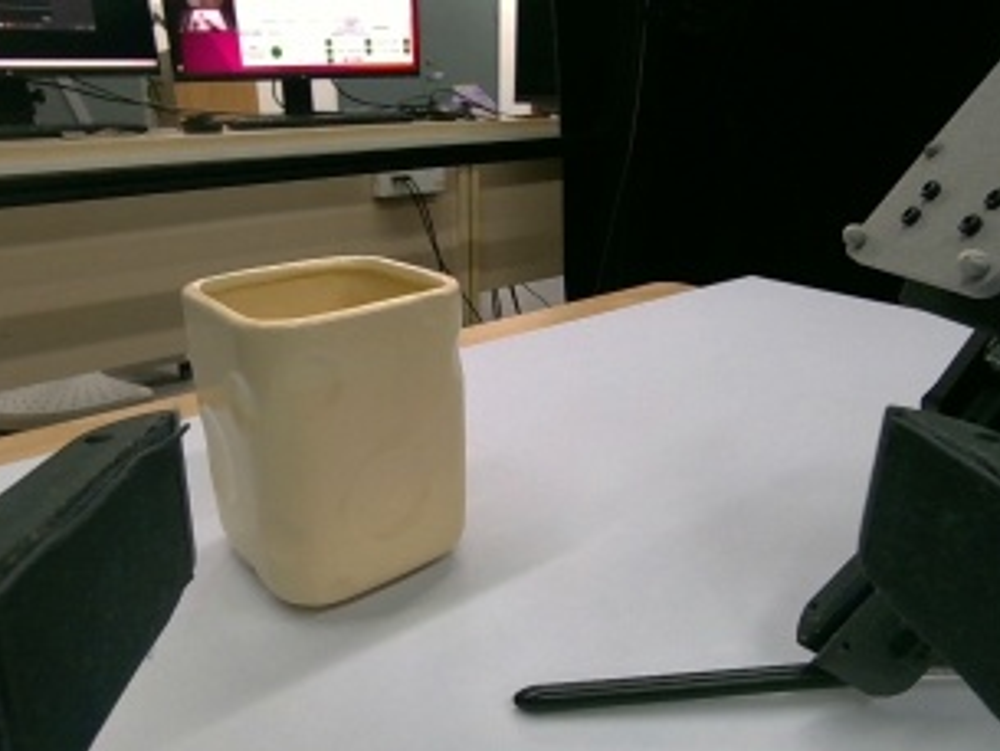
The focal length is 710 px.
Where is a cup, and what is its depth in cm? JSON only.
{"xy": [322, 336], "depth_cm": 21.7}
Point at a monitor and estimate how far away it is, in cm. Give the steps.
Position in the image: (290, 40)
Endpoints: (172, 57), (421, 57)
Apparent span = 421 - 172 = 249 px
Actual span: about 61.7 cm
Distance from the camera = focal length * actual span / apparent span = 710 * 61.7 / 249 = 175.9 cm
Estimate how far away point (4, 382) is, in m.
1.32
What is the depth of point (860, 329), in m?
0.54
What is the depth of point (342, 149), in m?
1.30
